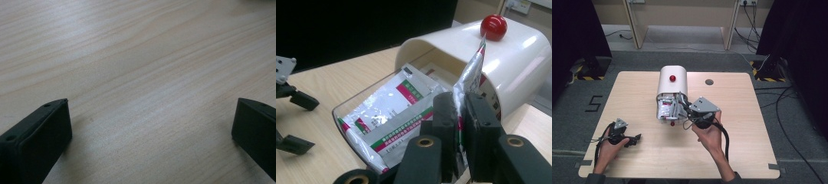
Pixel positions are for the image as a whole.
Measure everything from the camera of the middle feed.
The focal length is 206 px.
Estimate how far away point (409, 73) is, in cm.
20.8
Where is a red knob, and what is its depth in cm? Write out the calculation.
Position in the image: (493, 27)
Opposite edges: (480, 27), (507, 27)
Size in pixels = 507 − 480 = 27 px
Real size ≈ 2.5 cm
Distance from the camera = focal length × real size / size in pixels = 206 × 2.5 / 27 = 19.1 cm
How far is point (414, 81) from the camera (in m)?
0.205
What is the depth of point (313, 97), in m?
0.399
